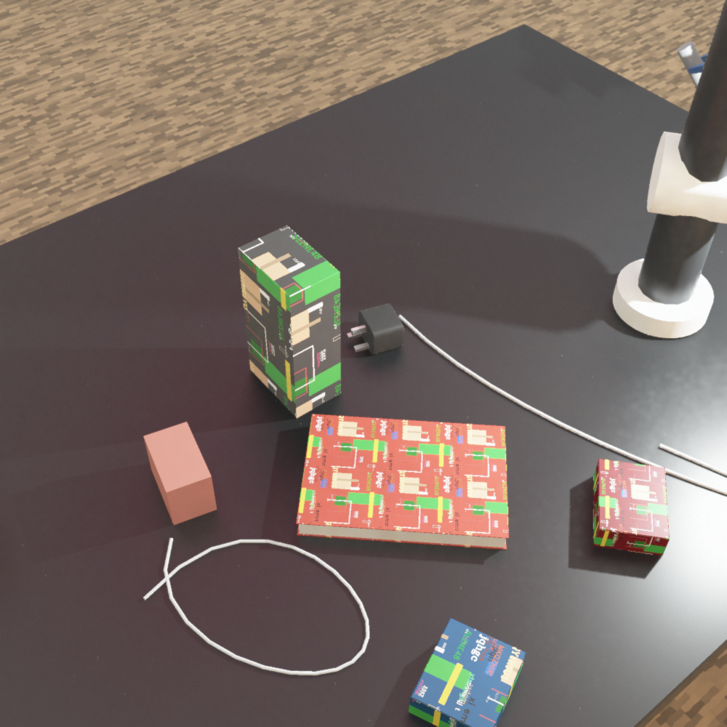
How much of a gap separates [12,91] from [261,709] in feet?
7.496

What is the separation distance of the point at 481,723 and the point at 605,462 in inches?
12.13

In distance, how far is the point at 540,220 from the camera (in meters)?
1.303

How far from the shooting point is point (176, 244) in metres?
1.260

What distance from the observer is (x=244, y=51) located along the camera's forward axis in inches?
111.67

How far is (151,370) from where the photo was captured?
3.631ft

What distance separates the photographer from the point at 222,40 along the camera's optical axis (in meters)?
2.882

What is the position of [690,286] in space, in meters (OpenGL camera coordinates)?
(0.378, 0.089, -1.126)

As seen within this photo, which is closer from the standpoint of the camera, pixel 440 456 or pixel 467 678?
pixel 467 678

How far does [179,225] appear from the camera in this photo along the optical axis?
1.287 meters

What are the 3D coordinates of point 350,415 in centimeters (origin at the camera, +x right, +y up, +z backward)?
(-1.5, -5.7, -106.4)

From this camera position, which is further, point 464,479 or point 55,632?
point 464,479

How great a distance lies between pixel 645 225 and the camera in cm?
129.8

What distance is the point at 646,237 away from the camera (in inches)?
50.46

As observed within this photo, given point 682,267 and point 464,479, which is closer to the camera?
point 464,479

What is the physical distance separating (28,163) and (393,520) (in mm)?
1849

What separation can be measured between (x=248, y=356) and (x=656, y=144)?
2.337ft
